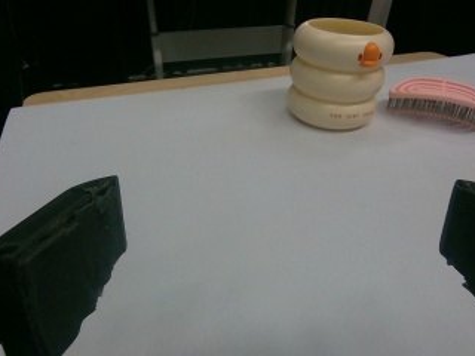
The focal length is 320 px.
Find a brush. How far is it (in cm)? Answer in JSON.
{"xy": [429, 97], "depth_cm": 37.7}
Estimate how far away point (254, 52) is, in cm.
184.7
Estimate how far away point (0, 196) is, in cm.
24.6
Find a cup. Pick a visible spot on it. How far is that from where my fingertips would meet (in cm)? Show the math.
Where the fingertips would meet: pixel (279, 199), depth: about 11.4 cm
Cup: pixel (343, 46), depth: about 30.2 cm
Ahead = object depth - fingertip depth = 30.2 - 11.4 = 18.8 cm
Right of the fingertips: about 7.6 cm
Down from the fingertips: about -13.1 cm
Distance = sqrt(ahead^2 + right^2 + down^2) = sqrt(18.8^2 + 7.6^2 + (-13.1)^2) = 24.1 cm
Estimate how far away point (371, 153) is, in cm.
32.2
